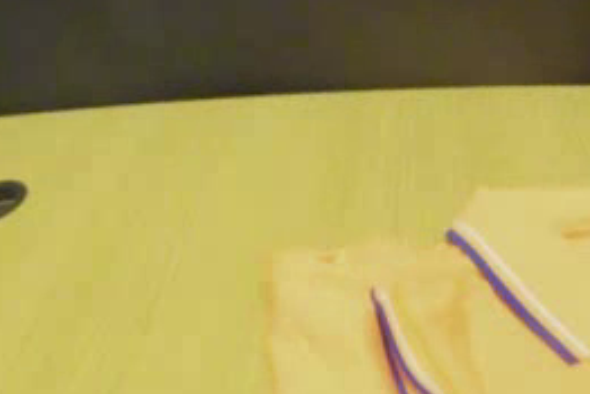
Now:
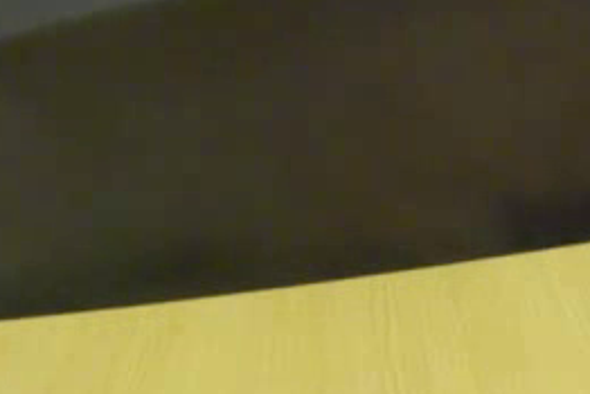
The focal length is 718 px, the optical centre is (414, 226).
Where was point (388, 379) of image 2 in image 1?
[399, 157]
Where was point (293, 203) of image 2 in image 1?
[347, 41]
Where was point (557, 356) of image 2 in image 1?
[527, 155]
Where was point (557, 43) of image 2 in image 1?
out of view
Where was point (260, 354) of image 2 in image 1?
[306, 139]
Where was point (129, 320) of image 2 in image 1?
[207, 117]
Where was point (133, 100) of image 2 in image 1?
out of view
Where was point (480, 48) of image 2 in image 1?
out of view
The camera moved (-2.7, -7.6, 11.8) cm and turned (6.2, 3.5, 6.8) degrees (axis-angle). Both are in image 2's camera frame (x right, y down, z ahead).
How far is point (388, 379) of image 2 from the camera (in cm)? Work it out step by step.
Match in image 1: (399, 157)
Lens distortion: too large to triangulate
Depth by eye ≈ 31.8 cm
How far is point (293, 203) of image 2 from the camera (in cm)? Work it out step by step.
Match in image 1: (347, 41)
Lens distortion: too large to triangulate
Depth by eye ≈ 40.8 cm
